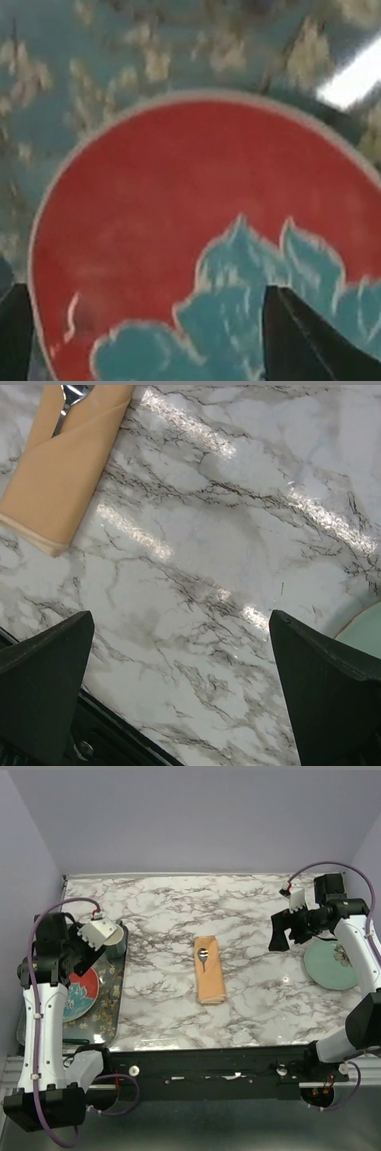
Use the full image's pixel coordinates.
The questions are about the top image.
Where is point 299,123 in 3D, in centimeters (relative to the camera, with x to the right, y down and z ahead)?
(4.6, -2.8, 32.6)

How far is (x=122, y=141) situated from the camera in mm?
371

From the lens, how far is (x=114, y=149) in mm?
373

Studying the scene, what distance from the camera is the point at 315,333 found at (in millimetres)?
113

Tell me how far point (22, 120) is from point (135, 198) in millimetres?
93

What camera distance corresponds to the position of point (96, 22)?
1.302 feet

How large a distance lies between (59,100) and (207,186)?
0.342ft

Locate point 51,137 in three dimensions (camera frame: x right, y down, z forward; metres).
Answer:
(-0.077, -0.029, 0.423)

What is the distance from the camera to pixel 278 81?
35.8 cm

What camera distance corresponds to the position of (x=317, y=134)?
0.323 meters

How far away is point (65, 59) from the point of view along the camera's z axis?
0.410 m

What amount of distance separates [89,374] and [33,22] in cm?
19.3

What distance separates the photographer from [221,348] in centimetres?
38.5

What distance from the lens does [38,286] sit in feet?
1.344

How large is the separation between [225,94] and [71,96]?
108 mm

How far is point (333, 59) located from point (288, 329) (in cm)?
24.7

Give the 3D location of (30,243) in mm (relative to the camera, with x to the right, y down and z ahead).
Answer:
(-85, 28, 404)
